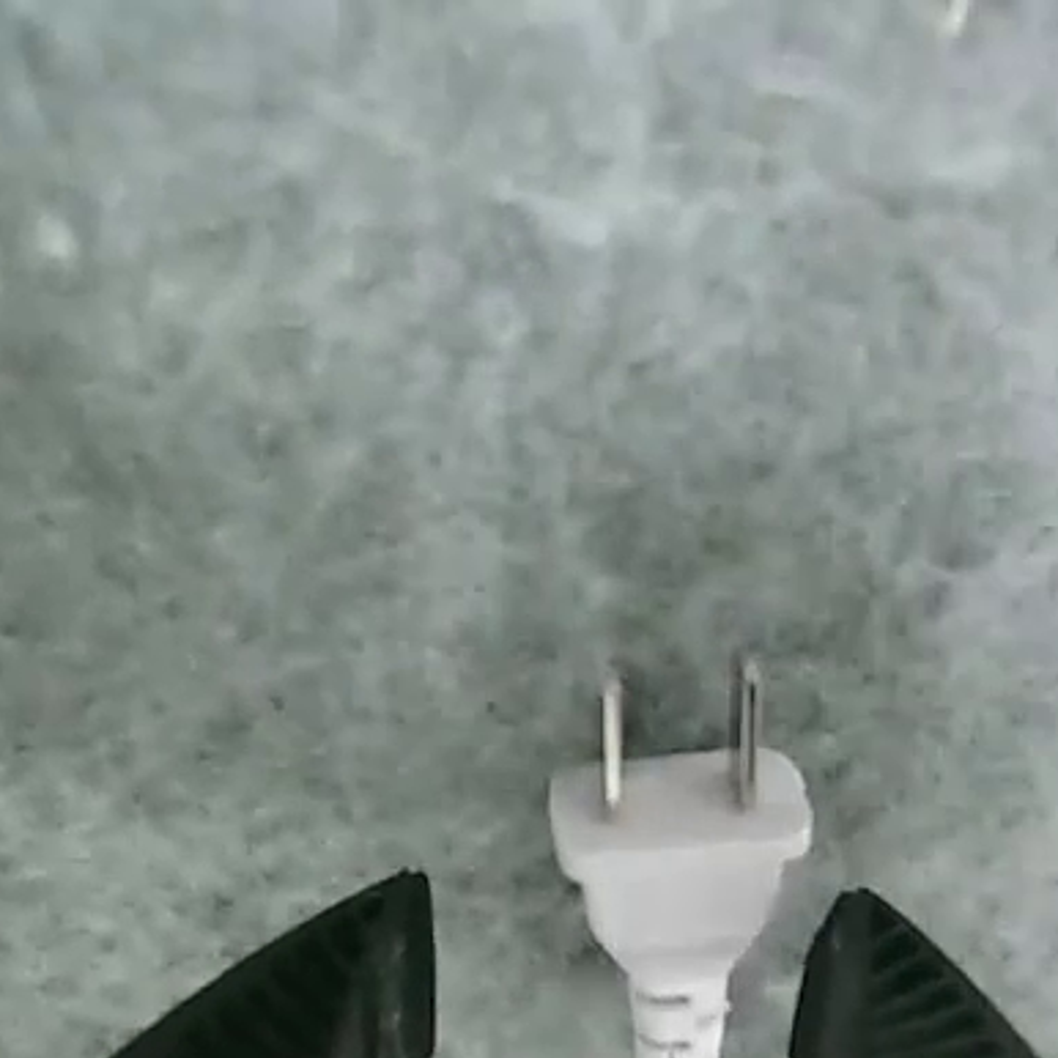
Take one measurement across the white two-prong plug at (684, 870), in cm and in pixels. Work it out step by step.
Actual size ≈ 2.4 cm
Edges: (588, 907), (811, 822)
Apparent size = sqrt((811 - 588)^2 + (907 - 822)^2) = 239 px
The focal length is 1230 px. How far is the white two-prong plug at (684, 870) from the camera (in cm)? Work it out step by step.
Depth = focal length * actual size / apparent size = 1230 * 2.4 / 239 = 12.4 cm
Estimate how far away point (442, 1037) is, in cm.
14.8
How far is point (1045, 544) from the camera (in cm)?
12.2
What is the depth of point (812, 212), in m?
0.103
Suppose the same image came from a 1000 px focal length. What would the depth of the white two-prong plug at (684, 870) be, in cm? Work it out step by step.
Depth = focal length * actual size / apparent size = 1000 * 2.4 / 239 = 10.0 cm
